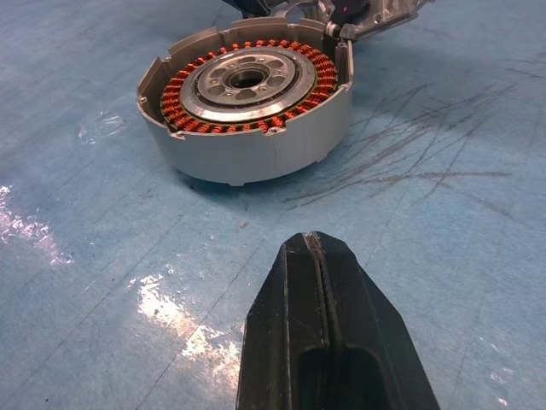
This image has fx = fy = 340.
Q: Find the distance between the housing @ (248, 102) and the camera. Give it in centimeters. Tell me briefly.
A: Approximately 14.0 cm.
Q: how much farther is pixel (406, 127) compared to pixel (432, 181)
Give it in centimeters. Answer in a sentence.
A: It's 2.2 cm farther away.
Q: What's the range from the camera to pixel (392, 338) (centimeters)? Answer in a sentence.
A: I'd estimate 6.2 cm.
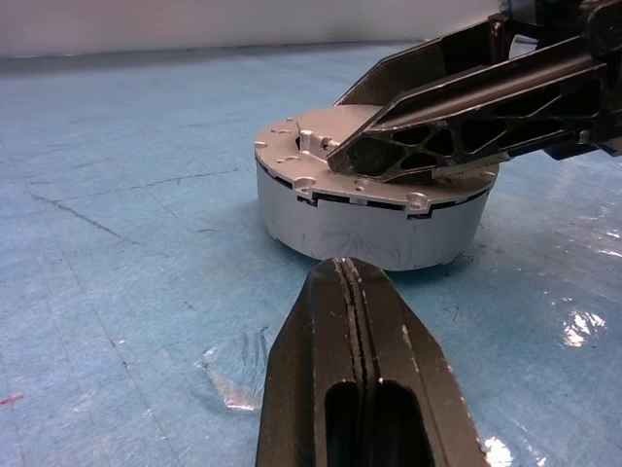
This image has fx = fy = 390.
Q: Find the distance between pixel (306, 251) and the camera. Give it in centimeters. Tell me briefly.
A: Approximately 14.0 cm.
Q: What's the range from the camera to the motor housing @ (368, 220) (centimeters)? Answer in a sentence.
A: I'd estimate 12.5 cm.
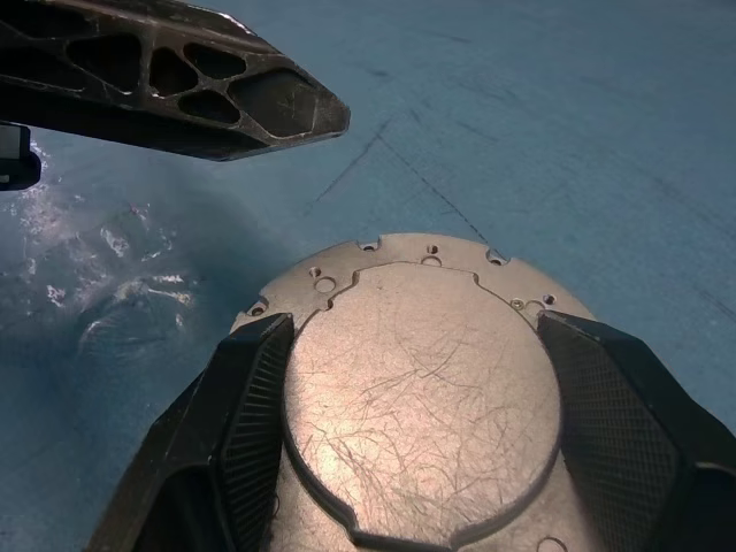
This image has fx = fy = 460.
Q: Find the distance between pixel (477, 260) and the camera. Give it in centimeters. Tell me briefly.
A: Approximately 11.7 cm.
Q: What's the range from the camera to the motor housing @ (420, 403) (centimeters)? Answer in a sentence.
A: I'd estimate 8.7 cm.
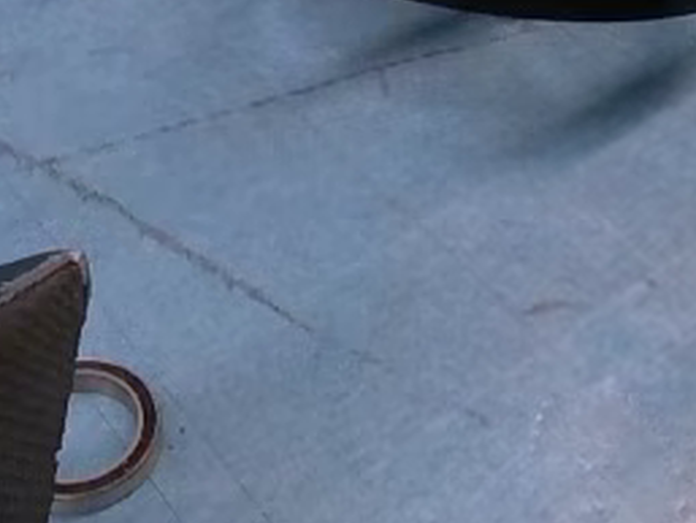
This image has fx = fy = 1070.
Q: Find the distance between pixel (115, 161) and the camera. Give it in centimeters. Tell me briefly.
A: Approximately 17.5 cm.
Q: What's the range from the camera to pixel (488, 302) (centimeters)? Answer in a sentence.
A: I'd estimate 16.0 cm.
